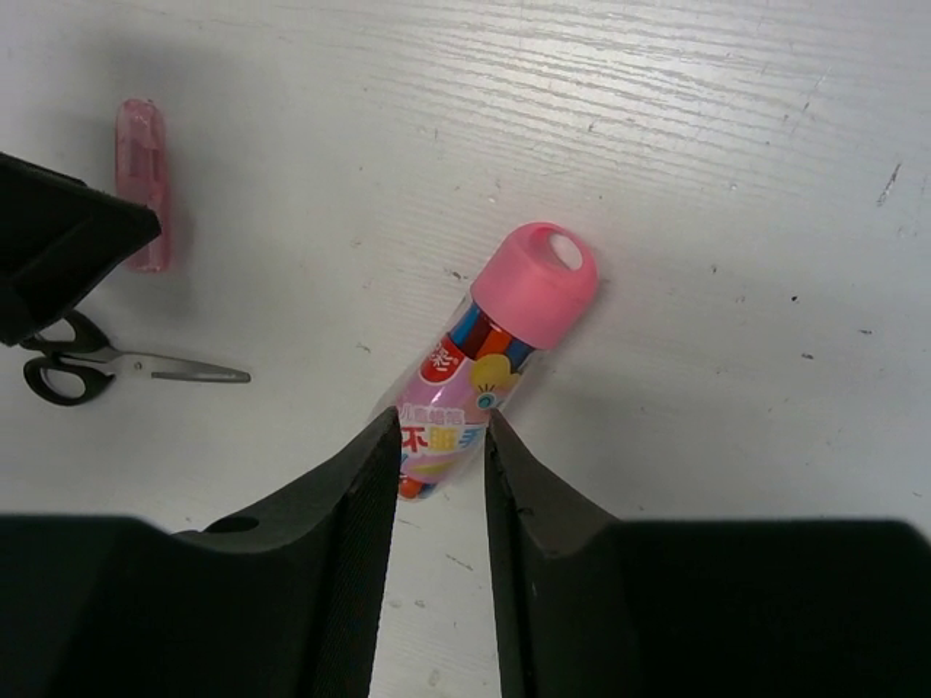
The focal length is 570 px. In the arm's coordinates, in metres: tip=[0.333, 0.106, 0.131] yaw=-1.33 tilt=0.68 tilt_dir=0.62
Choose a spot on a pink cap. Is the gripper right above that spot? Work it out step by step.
Pink cap: at (531, 287)
Going straight down, the gripper lands at: (510, 348)
Offset right in the picture ≈ 0.008 m
Offset up in the picture ≈ 0.026 m
Picture right, in the arm's axes = (cos(yaw), sin(yaw)) = (cos(-1.33), sin(-1.33)) = (0.238, -0.971)
Picture up, in the arm's axes = (-sin(yaw), cos(yaw)) = (0.971, 0.238)
Move = offset right × picture right + offset up × picture up = 0.008 × (0.238, -0.971) + 0.026 × (0.971, 0.238) = (0.027, -0.002) m
Goal = tip + move = (0.333, 0.106) + (0.027, -0.002) = (0.360, 0.104) m
Distance to move = √(0.027² + (-0.002)²) = 0.027 m
Lined up (within 0.02 m)? 0.027 ≥ 0.02, so no
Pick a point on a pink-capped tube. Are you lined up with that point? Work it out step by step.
Pink-capped tube: at (140, 124)
Going straight down, the gripper lands at: (510, 348)
Offset right in the picture ≈ -0.196 m
Offset up in the picture ≈ 0.092 m
Picture right, in the arm's axes = (cos(yaw), sin(yaw)) = (cos(-1.33), sin(-1.33)) = (0.238, -0.971)
Picture up, in the arm's axes = (-sin(yaw), cos(yaw)) = (0.971, 0.238)
Move = offset right × picture right + offset up × picture up = -0.196 × (0.238, -0.971) + 0.092 × (0.971, 0.238) = (0.043, 0.212) m
Goal = tip + move = (0.333, 0.106) + (0.043, 0.212) = (0.376, 0.318) m
Distance to move = √(0.043² + 0.212²) = 0.216 m
Lined up (within 0.02 m)? 0.216 ≥ 0.02, so no
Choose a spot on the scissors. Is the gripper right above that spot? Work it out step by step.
Scissors: at (85, 356)
Going straight down, the gripper lands at: (510, 348)
Offset right in the picture ≈ -0.265 m
Offset up in the picture ≈ -0.034 m
Picture right, in the arm's axes = (cos(yaw), sin(yaw)) = (cos(-1.33), sin(-1.33)) = (0.238, -0.971)
Picture up, in the arm's axes = (-sin(yaw), cos(yaw)) = (0.971, 0.238)
Move = offset right × picture right + offset up × picture up = -0.265 × (0.238, -0.971) + (-0.034) × (0.971, 0.238) = (-0.096, 0.249) m
Goal = tip + move = (0.333, 0.106) + (-0.096, 0.249) = (0.237, 0.355) m
Distance to move = √((-0.096)² + 0.249²) = 0.267 m
Lined up (within 0.02 m)? 0.267 ≥ 0.02, so no
